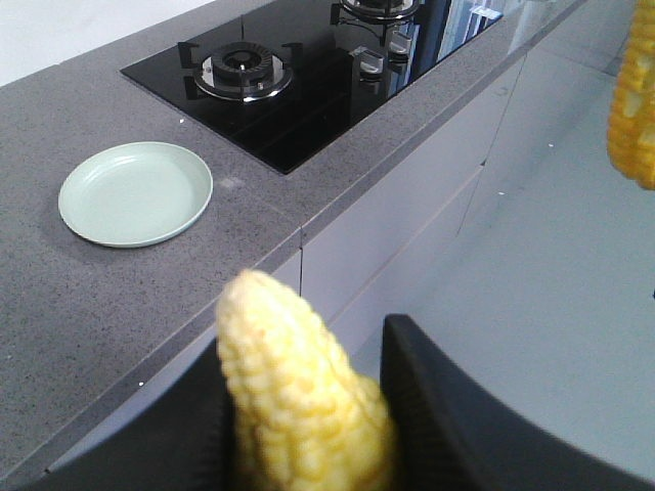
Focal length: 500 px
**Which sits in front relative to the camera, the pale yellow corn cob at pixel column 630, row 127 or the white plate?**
The pale yellow corn cob, I think.

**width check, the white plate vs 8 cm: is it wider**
yes

